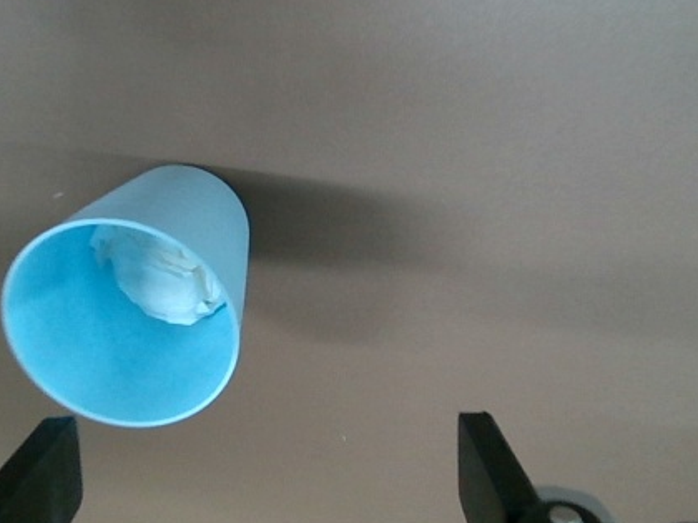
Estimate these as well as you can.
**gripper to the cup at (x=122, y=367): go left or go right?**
Confirmed: left.

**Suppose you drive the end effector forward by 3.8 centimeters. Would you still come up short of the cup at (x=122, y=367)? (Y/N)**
Y

